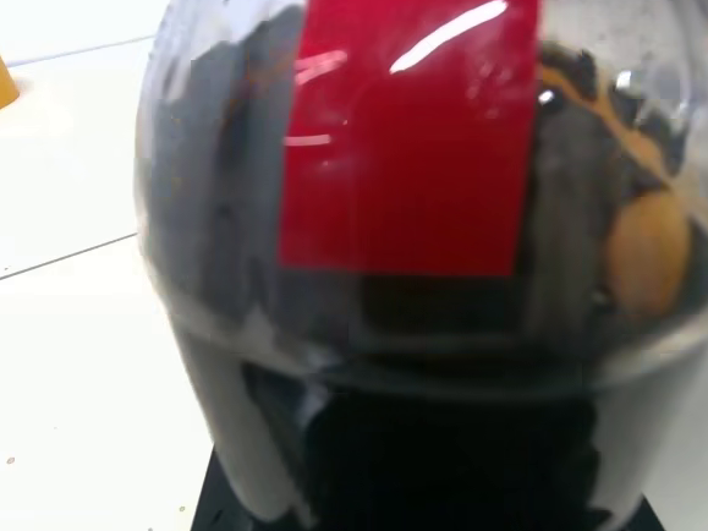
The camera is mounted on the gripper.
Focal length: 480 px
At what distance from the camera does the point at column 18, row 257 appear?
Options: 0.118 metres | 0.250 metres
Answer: 0.250 metres
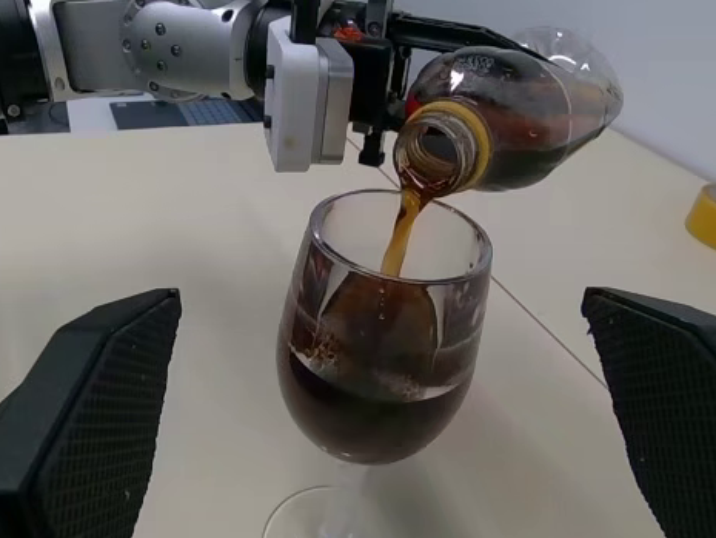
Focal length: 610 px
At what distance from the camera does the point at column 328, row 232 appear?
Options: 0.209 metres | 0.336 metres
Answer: 0.209 metres
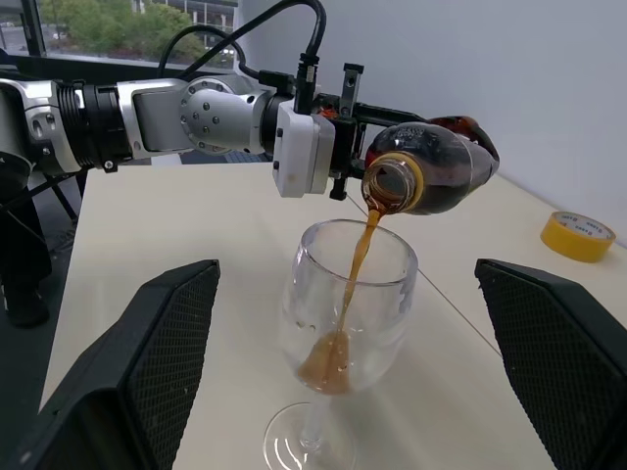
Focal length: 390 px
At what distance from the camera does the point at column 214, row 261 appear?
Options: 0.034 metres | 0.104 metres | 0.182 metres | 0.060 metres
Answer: 0.104 metres
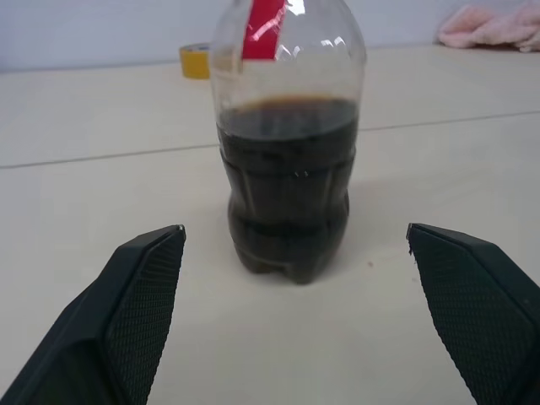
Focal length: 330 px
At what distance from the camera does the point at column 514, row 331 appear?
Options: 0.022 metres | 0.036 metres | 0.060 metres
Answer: 0.060 metres
